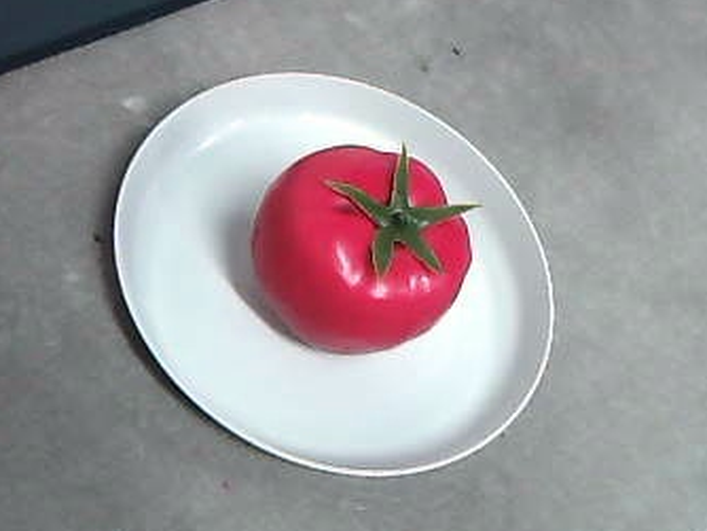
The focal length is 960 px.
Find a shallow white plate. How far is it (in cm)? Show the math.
Position in the image: (409, 409)
Opposite edges: (127, 171), (538, 376)
Apparent span = sqrt((538 - 127)**2 + (376 - 171)**2) = 459 px
Real span ~ 18.7 cm
Distance = focal length * real span / apparent span = 960 * 18.7 / 459 = 39.1 cm
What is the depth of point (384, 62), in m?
0.471
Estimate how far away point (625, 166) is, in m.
0.504
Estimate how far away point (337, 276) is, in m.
0.346
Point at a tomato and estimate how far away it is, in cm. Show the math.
Position in the image: (363, 254)
Opposite edges: (252, 245), (470, 254)
Apparent span = sqrt((470 - 252)**2 + (254 - 245)**2) = 218 px
Real span ~ 8.3 cm
Distance = focal length * real span / apparent span = 960 * 8.3 / 218 = 36.6 cm
